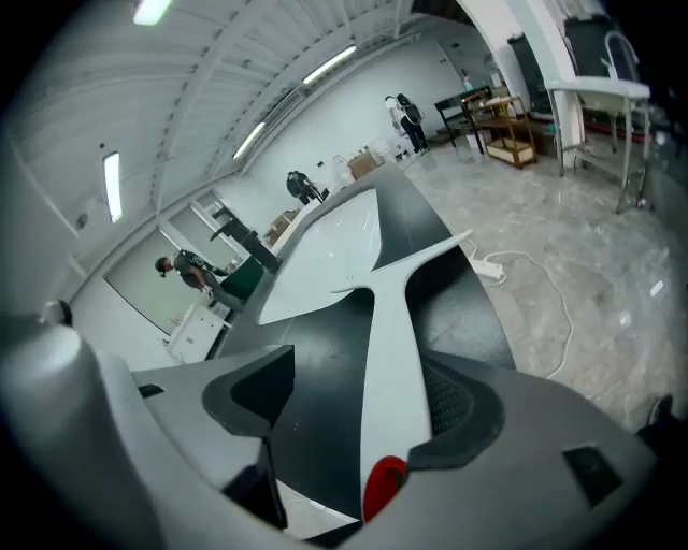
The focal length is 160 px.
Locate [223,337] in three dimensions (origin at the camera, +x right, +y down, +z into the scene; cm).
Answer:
(-229.0, 127.3, 249.4)

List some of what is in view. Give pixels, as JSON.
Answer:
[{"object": "squeegee", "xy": [392, 312]}]

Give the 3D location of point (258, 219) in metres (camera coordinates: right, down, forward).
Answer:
(-2.700, -1.551, 4.583)

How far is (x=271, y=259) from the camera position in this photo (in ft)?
1.478

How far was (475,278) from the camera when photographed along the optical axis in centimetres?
11.6

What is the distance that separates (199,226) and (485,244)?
5102 millimetres

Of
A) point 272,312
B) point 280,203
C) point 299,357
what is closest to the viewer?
point 299,357

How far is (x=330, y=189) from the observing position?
2.175 meters

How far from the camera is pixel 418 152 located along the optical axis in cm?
309.0

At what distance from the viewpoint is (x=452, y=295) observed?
0.119 m

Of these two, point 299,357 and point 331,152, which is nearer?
point 299,357

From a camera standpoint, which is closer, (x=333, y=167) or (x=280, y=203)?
(x=333, y=167)

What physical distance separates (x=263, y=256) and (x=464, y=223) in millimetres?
1405

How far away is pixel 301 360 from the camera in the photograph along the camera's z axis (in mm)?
162

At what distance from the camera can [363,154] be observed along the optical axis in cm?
345.4

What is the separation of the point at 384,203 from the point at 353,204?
18.5 cm

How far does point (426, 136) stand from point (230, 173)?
18.620 ft

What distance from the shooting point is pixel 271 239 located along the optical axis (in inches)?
173.94
